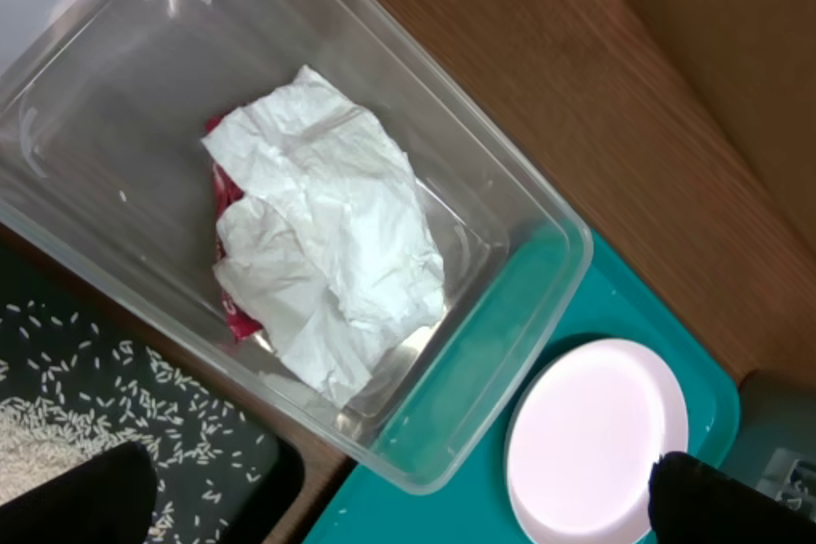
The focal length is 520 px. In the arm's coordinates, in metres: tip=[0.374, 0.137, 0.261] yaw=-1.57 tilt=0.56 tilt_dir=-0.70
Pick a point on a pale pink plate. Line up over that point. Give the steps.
Pale pink plate: pixel (600, 420)
Spot straight below the gripper: (262, 331)
Gap right in the picture: about 0.285 m
Gap up in the picture: about -0.092 m
Picture right, in the arm's axes = (cos(yaw), sin(yaw)) = (cos(-1.57), sin(-1.57)) = (0.001, -1.000)
Picture up, in the arm's axes = (-sin(yaw), cos(yaw)) = (1.000, 0.001)
Move = gap right * picture right + gap up * picture up = 0.285 * (0.001, -1.000) + (-0.092) * (1.000, 0.001) = (-0.092, -0.285) m
Goal = tip + move = (0.374, 0.137) + (-0.092, -0.285) = (0.282, -0.148) m
Length of the move = sqrt((-0.092)^2 + (-0.285)^2) = 0.299 m
Lined up to begin with (within 0.02 m)? 0.299 >= 0.02, so no
